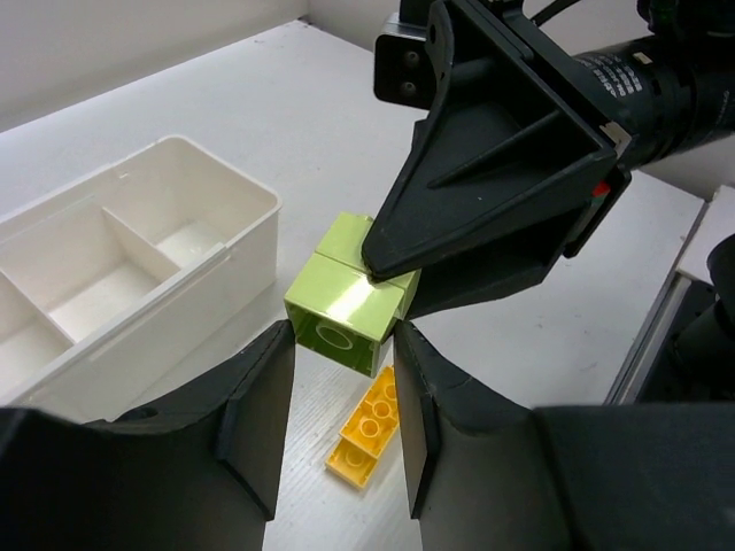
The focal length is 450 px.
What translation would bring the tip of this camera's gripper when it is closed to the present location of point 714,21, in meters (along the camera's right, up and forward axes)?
(0.132, 0.112, 0.014)

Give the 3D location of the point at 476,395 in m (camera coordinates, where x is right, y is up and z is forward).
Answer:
(0.020, -0.021, 0.084)

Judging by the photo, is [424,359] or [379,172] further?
[379,172]

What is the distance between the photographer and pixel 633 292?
0.441m

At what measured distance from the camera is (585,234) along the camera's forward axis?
0.576 feet

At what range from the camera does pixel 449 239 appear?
0.452ft

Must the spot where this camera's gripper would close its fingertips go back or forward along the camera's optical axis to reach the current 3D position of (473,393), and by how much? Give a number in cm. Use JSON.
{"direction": "back", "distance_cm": 6.4}

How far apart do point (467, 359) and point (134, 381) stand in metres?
0.257

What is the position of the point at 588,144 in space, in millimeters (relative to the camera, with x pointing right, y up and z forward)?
(69, 43, 140)

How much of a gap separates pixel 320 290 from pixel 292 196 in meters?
0.374

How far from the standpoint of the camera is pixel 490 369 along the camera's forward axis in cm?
37.4

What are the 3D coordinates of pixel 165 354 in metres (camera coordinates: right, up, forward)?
(-0.151, -0.053, 0.331)

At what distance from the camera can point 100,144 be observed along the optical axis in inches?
20.70

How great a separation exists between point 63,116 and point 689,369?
0.733 metres

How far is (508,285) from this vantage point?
0.594 feet

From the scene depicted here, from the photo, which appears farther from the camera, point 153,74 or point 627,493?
point 153,74

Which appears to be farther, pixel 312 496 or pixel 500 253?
pixel 312 496

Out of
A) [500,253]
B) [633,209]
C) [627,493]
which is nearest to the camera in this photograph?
[627,493]

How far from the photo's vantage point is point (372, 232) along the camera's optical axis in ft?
0.459

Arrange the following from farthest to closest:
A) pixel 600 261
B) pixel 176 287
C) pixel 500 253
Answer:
pixel 600 261
pixel 176 287
pixel 500 253

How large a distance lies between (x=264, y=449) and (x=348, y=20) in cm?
83.1

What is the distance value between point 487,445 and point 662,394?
401 mm

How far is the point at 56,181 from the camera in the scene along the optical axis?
18.83 inches

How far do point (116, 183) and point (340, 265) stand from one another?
0.316 m

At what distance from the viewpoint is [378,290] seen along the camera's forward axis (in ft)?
0.444

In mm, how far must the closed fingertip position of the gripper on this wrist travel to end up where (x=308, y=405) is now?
212

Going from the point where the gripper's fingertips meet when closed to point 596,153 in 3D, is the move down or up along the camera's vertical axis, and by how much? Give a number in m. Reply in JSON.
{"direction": "up", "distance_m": 0.055}
